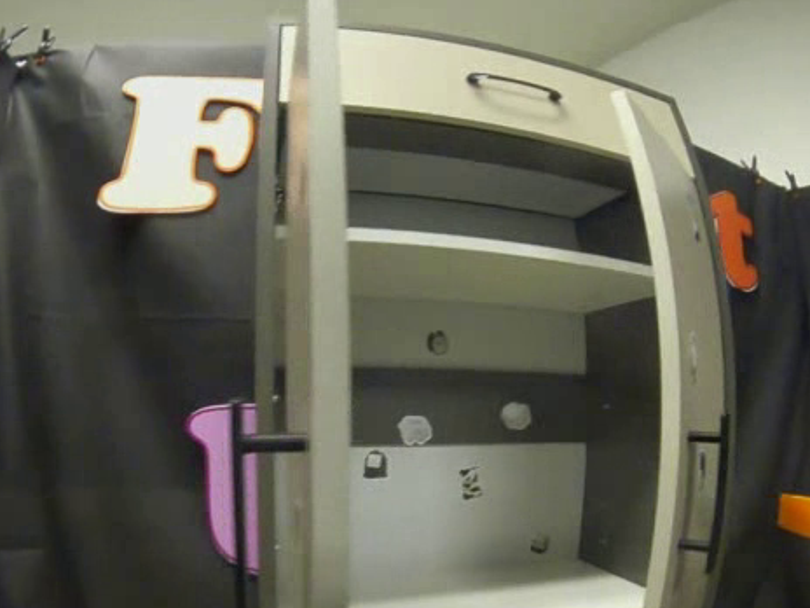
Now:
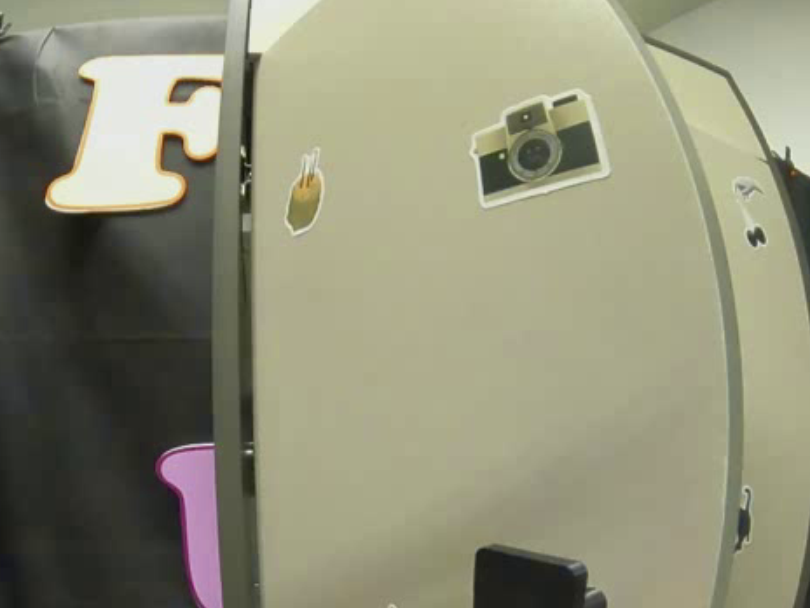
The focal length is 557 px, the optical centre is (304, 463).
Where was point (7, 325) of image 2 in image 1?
[62, 305]
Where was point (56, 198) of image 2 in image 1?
[107, 199]
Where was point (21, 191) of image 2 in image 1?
[73, 192]
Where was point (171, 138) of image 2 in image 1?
[204, 152]
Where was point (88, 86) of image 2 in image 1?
[130, 102]
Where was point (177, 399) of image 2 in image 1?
[207, 369]
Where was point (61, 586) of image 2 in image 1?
[100, 527]
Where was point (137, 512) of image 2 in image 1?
[167, 464]
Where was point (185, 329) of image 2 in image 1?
[214, 312]
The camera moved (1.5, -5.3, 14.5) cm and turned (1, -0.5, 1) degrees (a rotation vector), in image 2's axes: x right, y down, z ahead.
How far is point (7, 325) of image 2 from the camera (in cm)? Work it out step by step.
Match in image 1: (62, 305)
Lens distortion: too large to triangulate
Depth ≈ 61.7 cm
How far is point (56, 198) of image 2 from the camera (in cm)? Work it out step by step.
Match in image 1: (107, 199)
Lens distortion: too large to triangulate
Depth ≈ 58.1 cm
